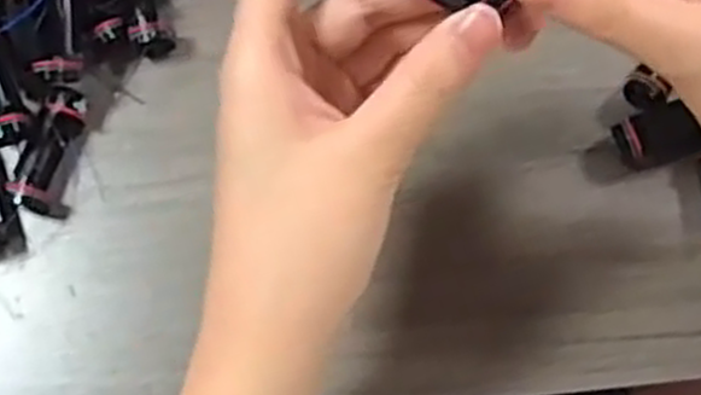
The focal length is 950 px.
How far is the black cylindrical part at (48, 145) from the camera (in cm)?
37.0
